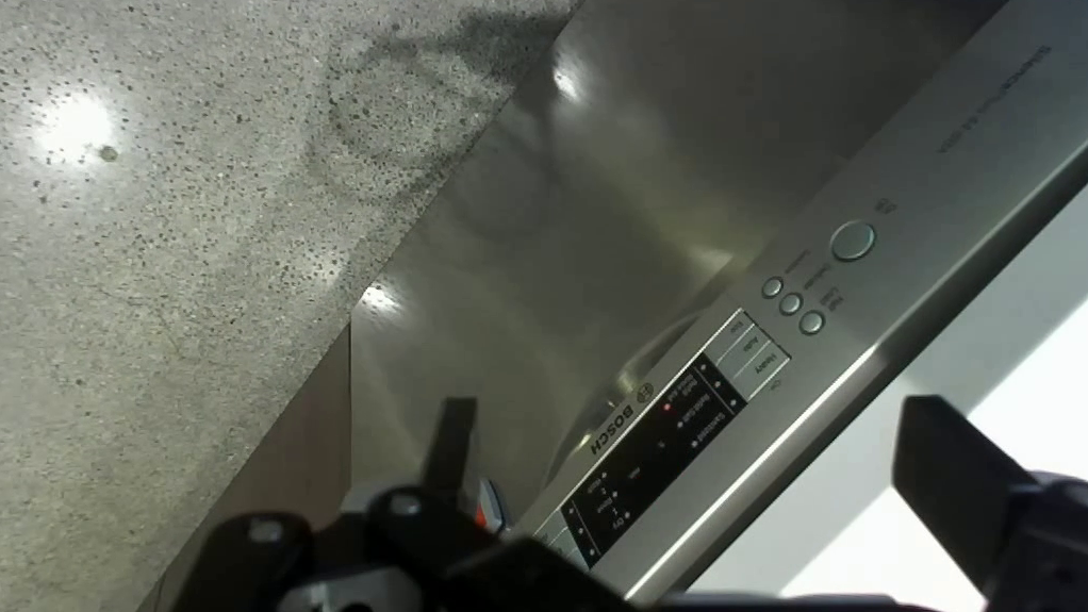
how far away is the large round silver button located at x=855, y=238 from the camera in this shot
(Unit: millimeters) Roughly is fine. -> Along the camera's viewing axis, the large round silver button located at x=855, y=238 is 372mm out.
how far away is the dark display located at x=698, y=403 from the camera in this shot
(Unit: millimeters) Roughly is fine. -> Along the camera's viewing axis, the dark display located at x=698, y=403 is 396mm out.
how far away is the dish washing machine located at x=789, y=143 from the camera in this shot
(Unit: millimeters) Roughly is fine. -> Along the camera's viewing axis, the dish washing machine located at x=789, y=143 is 475mm out.
